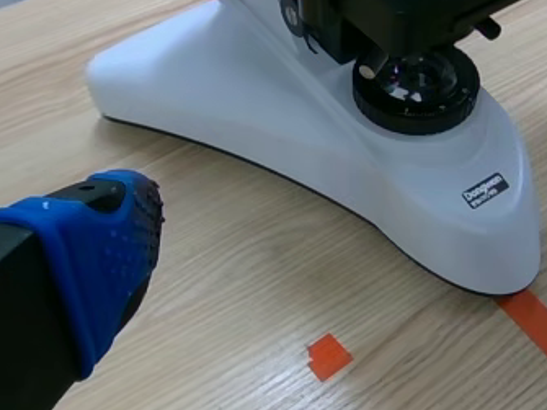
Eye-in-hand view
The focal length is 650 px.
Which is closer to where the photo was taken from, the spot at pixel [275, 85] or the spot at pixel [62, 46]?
spot at pixel [275, 85]
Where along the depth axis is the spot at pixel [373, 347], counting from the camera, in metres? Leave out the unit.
0.322
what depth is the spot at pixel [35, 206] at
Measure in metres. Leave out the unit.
0.092
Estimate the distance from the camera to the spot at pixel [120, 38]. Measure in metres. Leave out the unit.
0.495
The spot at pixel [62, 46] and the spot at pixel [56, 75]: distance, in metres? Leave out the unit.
0.033
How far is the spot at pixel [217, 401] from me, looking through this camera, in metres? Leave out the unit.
0.314
